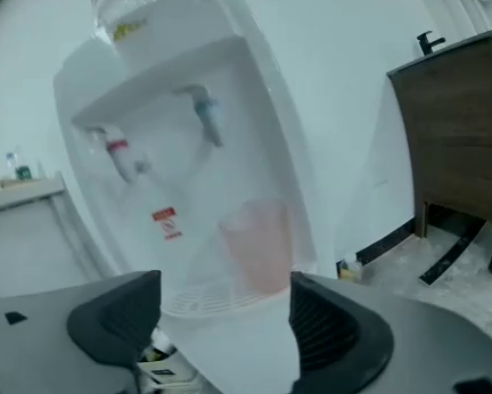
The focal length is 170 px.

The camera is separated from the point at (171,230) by 22.3 cm.
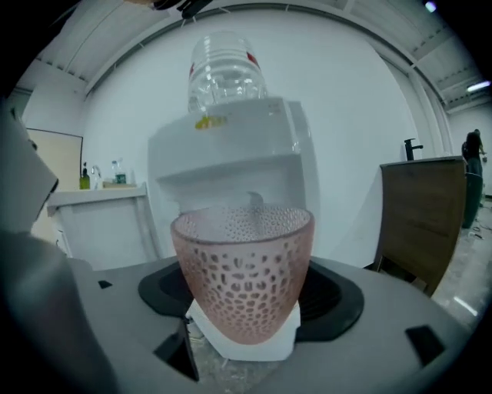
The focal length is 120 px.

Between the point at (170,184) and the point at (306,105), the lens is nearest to the point at (170,184).
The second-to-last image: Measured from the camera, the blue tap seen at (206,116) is 18.1 cm away.
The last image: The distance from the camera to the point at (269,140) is 15.3 cm.
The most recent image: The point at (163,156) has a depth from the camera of 17.5 cm.
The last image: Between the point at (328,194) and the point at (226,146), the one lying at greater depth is the point at (328,194).
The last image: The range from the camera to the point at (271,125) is 15.1 cm.
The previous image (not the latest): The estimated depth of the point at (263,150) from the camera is 19.8 cm.
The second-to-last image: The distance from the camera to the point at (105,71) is 13.9 cm.
